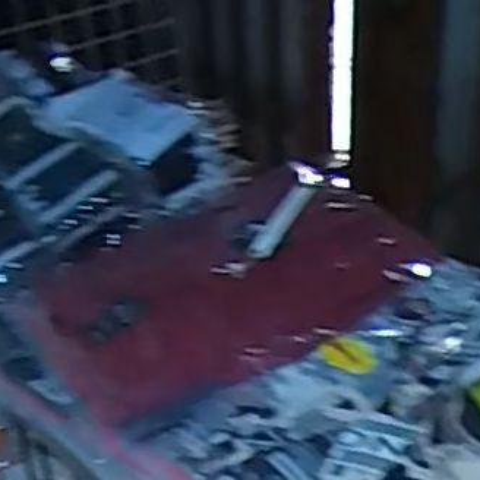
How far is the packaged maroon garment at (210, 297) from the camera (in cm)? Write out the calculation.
Opposite edges: (53, 368), (394, 217)
Real span ~ 35.8 cm
Apparent span = sqrt((394 - 53)**2 + (368 - 217)**2) = 373 px
Focal length ~ 890 px
Depth = focal length * real span / apparent span = 890 * 35.8 / 373 = 85.4 cm
